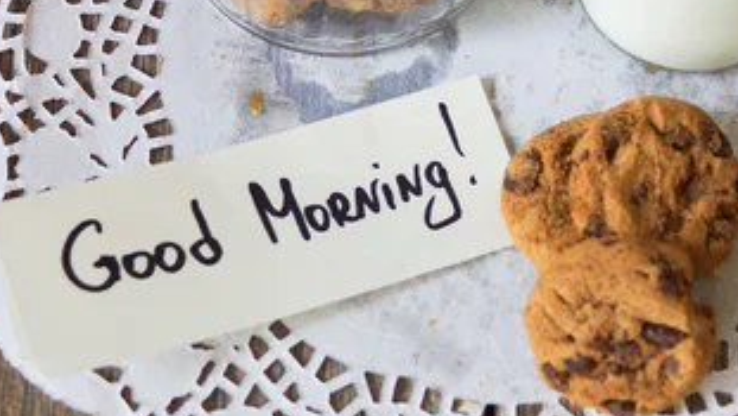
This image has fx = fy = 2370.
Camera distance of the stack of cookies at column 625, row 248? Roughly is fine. 0.61 m
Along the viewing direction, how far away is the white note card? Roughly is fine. 0.64 m
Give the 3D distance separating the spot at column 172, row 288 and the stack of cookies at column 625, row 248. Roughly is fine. 0.12 m
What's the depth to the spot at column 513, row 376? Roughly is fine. 0.63 m
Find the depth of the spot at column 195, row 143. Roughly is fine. 0.66 m
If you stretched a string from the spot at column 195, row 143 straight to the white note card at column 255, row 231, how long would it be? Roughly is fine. 0.03 m
